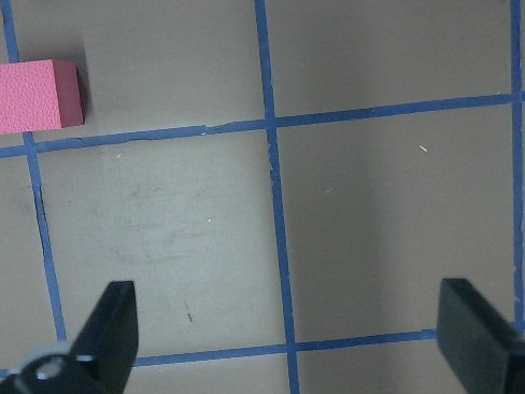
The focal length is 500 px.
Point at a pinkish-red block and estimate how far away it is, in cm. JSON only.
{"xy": [32, 97], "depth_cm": 43.1}
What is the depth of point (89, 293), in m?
0.524
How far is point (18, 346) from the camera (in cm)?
53.4
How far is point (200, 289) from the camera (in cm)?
52.3
